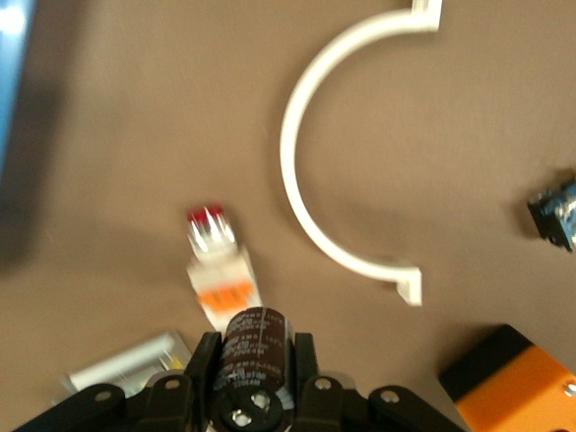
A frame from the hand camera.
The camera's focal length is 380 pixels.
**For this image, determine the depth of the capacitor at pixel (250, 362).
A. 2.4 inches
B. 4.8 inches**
B

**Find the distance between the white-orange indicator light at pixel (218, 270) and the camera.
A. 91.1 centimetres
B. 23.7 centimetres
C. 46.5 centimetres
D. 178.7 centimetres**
B

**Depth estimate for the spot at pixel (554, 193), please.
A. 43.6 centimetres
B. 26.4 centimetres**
B

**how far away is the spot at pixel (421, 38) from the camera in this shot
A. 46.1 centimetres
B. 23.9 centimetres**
B

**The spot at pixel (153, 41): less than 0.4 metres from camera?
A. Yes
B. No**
A

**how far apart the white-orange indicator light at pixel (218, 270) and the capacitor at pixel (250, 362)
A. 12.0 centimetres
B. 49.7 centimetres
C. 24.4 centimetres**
A

